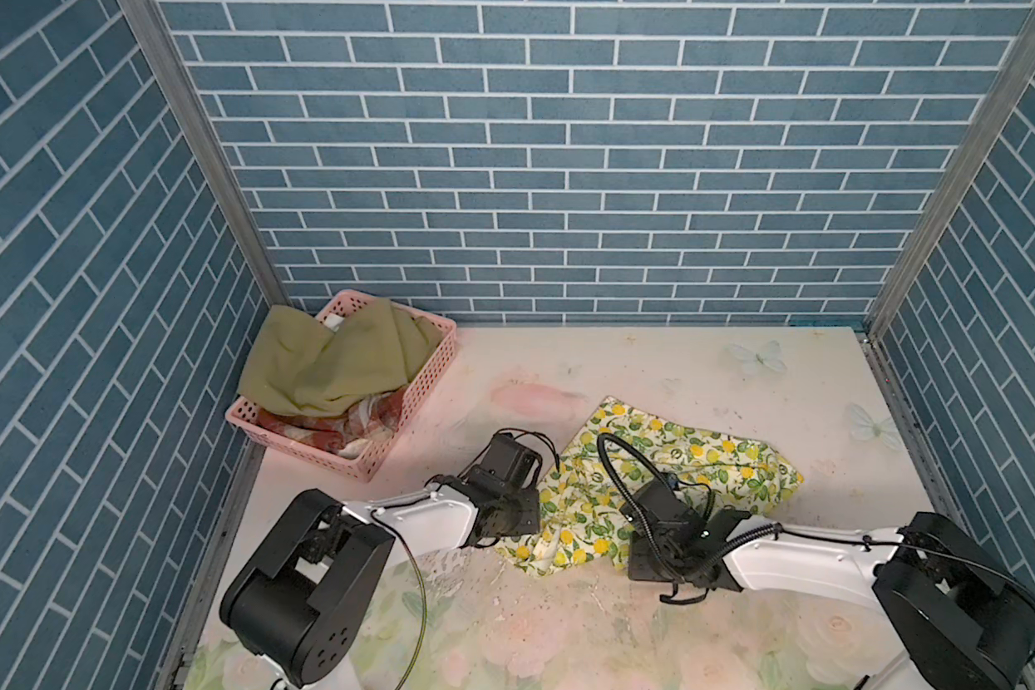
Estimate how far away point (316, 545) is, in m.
0.533
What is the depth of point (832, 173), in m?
1.024
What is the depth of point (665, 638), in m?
0.851
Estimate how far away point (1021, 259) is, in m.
0.887
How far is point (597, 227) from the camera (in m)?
1.099
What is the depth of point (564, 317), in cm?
128.6
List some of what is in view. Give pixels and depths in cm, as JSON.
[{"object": "olive green skirt", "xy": [293, 364], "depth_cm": 108.2}, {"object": "red patterned skirt", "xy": [372, 417], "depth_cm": 93.0}]
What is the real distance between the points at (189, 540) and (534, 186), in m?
0.781
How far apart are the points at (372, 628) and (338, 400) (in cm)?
35.7
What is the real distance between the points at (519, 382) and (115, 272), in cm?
63.0
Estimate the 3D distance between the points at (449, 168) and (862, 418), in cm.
84.6
